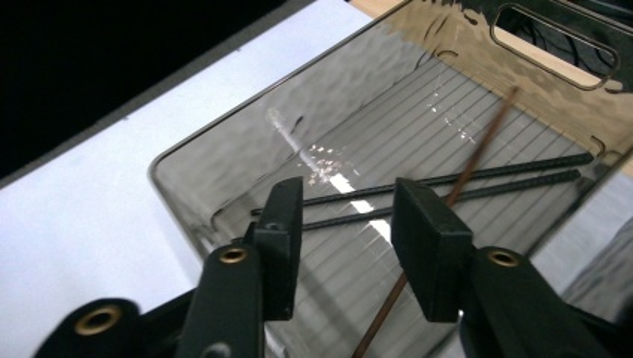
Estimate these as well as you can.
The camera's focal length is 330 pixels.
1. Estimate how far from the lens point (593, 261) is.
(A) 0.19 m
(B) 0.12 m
A
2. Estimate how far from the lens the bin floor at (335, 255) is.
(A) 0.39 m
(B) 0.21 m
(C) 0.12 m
B
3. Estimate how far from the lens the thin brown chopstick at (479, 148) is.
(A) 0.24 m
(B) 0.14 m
A
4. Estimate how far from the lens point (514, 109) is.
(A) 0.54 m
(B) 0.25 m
B
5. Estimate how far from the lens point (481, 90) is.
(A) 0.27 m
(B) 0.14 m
A
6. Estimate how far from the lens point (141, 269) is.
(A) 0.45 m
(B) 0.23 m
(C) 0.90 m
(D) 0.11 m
B
